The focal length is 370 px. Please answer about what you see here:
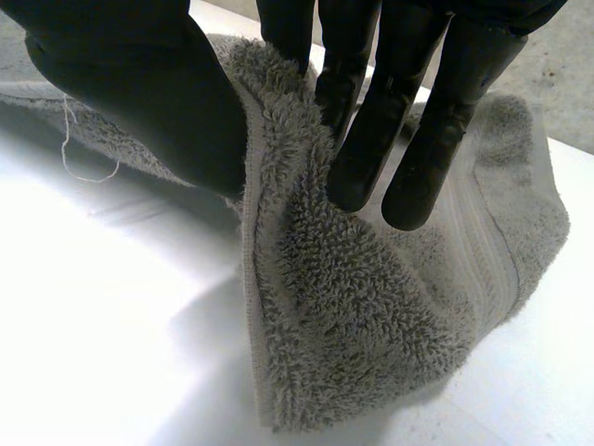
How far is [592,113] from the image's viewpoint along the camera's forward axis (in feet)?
1.65

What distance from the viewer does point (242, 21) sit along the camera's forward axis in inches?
29.35

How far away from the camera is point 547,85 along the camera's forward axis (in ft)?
1.71

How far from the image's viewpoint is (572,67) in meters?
0.50

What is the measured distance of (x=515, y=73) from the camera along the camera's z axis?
0.54 meters

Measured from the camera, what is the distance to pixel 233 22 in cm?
72.9

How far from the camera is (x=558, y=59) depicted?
50.3 cm

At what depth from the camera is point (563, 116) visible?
52.2 centimetres
